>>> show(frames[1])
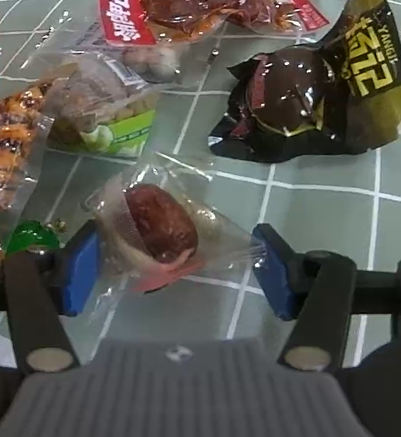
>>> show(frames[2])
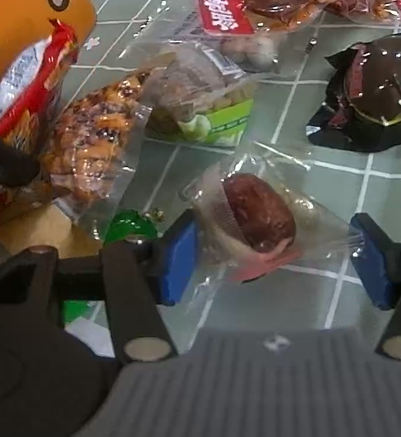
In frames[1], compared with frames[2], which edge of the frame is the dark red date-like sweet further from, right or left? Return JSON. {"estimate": "right"}
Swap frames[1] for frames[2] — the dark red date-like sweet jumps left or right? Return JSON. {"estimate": "right"}
